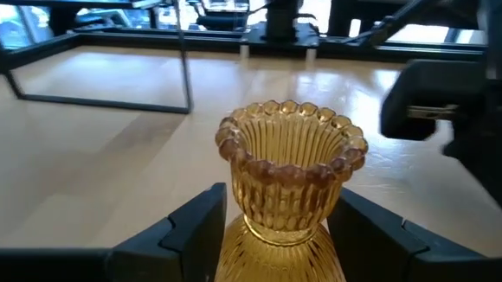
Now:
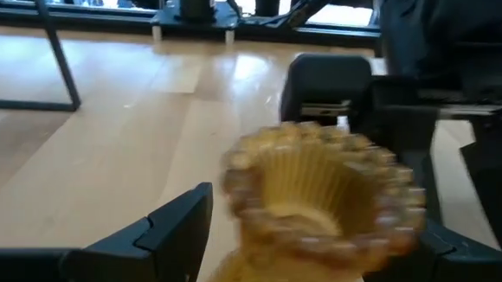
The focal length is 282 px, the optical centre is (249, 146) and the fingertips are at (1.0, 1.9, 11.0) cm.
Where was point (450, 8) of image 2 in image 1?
out of view
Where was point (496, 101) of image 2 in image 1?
out of view
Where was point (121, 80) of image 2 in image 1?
[217, 90]
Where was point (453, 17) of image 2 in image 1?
out of view
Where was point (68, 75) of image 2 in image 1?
[188, 83]
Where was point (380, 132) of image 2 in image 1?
[493, 134]
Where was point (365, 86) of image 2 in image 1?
[480, 88]
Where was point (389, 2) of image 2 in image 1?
[499, 13]
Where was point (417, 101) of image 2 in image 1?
out of view
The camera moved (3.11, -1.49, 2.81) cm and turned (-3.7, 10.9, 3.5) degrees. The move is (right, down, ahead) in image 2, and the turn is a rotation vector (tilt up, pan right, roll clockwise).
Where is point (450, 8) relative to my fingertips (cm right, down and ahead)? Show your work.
In image 1: out of view, so can't triangulate
Depth by eye: about 12.9 cm
Right of the camera: about 9.4 cm
Down from the camera: about -6.5 cm
Offset = (right, down, depth) - fingertips = (9.4, -6.5, 12.9) - (1.0, 1.9, 11.0) = (8.4, -8.4, 1.9) cm
Would the fingertips close on that exact spot? no
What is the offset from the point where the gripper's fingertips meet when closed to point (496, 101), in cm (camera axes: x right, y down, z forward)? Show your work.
In image 1: out of view, so can't triangulate
Depth by eye: about 14.7 cm
Right of the camera: about 13.1 cm
Down from the camera: about -2.4 cm
Offset = (right, down, depth) - fingertips = (13.1, -2.4, 14.7) - (1.0, 1.9, 11.0) = (12.1, -4.3, 3.7) cm
Would the fingertips close on that exact spot? no
